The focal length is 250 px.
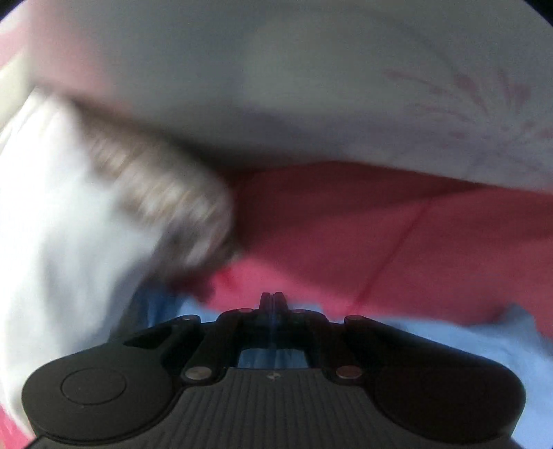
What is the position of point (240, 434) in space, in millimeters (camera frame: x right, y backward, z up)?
(-7, -40, -38)

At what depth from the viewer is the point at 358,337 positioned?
0.251ft

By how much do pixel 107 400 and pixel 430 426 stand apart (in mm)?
71

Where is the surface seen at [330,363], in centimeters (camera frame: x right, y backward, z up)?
(1.5, -6.2, -3.3)

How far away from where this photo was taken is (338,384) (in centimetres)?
5.5

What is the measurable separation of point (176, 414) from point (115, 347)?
3.4 cm

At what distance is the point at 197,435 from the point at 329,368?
0.120ft

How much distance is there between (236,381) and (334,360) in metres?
0.026

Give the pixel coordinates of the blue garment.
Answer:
(458,336)

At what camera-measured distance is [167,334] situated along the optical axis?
77mm

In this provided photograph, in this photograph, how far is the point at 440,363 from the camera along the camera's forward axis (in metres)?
0.055

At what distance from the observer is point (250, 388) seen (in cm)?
5.3

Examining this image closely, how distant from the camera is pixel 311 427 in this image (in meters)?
0.041

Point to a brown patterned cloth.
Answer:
(166, 193)

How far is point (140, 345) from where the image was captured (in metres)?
0.070

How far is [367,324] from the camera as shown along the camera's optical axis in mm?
82
